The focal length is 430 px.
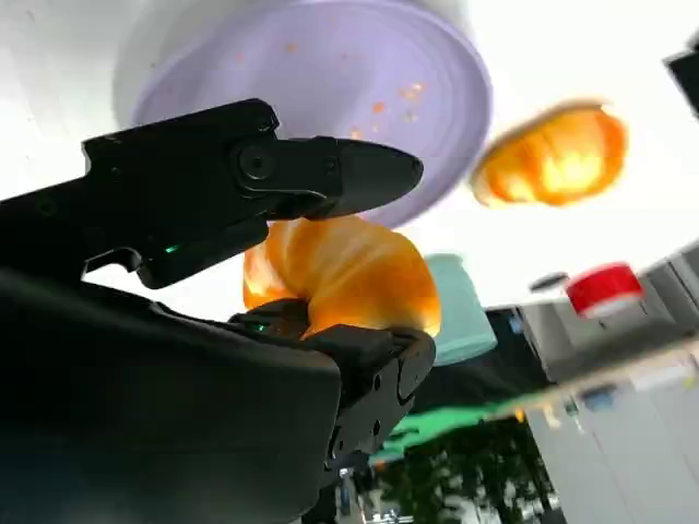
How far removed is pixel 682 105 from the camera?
1.045 feet

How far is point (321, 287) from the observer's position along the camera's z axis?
0.139 m

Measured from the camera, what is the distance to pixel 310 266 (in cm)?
14.3

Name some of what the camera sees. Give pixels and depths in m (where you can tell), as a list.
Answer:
- bread [344,274]: 0.137 m
- plate [329,78]

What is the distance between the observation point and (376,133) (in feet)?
0.850
